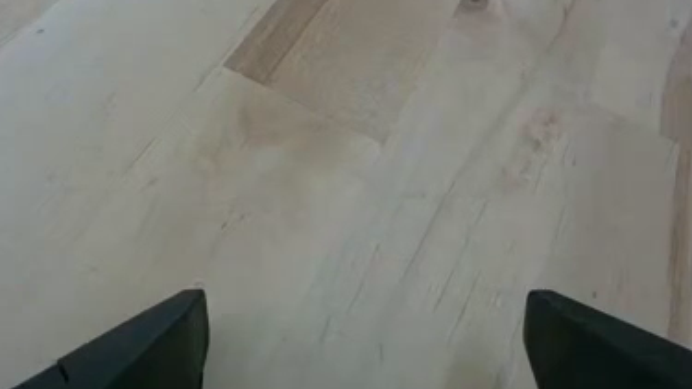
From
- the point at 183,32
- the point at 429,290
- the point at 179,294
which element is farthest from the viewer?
the point at 183,32

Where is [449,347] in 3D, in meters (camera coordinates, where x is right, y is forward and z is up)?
(0.021, 0.121, -0.031)

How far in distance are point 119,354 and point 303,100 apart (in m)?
0.09

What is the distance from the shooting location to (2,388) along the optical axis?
0.319 ft

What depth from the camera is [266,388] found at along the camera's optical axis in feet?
0.35

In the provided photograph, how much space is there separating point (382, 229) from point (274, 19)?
6.7cm

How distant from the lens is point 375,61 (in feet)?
0.52

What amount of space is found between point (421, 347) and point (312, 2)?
99 millimetres

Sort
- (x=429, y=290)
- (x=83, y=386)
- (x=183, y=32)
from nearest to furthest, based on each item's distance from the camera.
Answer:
1. (x=83, y=386)
2. (x=429, y=290)
3. (x=183, y=32)

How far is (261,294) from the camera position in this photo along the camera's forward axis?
0.12m

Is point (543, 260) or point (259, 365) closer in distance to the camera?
point (259, 365)

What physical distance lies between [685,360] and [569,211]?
7.0 cm

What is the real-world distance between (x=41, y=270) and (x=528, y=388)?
97mm

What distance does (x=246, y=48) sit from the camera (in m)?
0.15

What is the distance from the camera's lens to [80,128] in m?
0.13

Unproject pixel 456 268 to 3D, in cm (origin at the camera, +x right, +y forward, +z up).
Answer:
(2.4, 13.1, -1.6)

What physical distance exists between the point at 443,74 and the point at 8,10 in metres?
0.11

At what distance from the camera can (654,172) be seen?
161mm

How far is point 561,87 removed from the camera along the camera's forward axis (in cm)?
17.0

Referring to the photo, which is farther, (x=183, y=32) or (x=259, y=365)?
(x=183, y=32)

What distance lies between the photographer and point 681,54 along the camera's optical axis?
19.1cm

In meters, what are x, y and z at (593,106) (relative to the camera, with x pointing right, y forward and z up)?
(0.068, 0.169, 0.024)

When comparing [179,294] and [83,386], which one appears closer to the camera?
[83,386]
